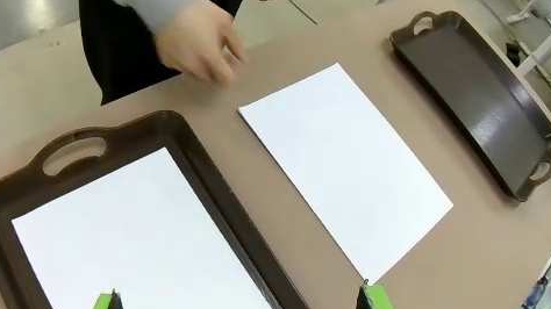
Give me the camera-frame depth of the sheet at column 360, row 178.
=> 0.58 m.
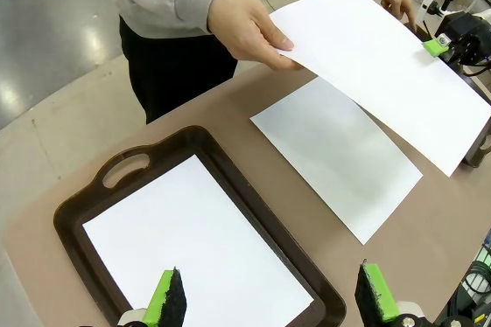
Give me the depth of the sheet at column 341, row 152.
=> 0.57 m.
